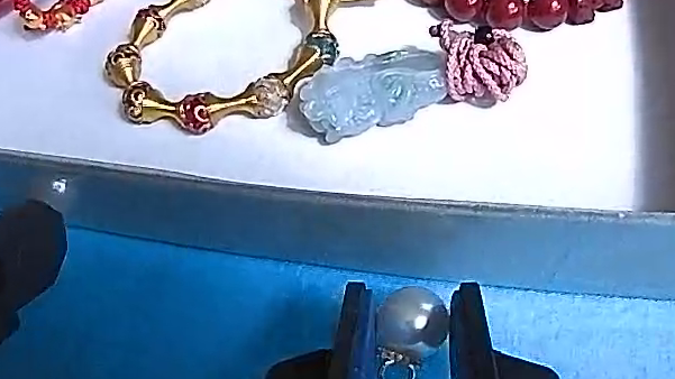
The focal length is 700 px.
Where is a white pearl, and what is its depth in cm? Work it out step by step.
Location: (412, 316)
Edge pixels: (400, 354), (425, 289)
Size in the image = sqrt((425 - 400)^2 + (354 - 289)^2) = 70 px
Physical size: about 1.3 cm
Distance = focal length * physical size / size in the image = 700 * 1.3 / 70 = 13.0 cm
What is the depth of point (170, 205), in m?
0.140
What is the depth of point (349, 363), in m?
0.095
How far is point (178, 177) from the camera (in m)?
0.132
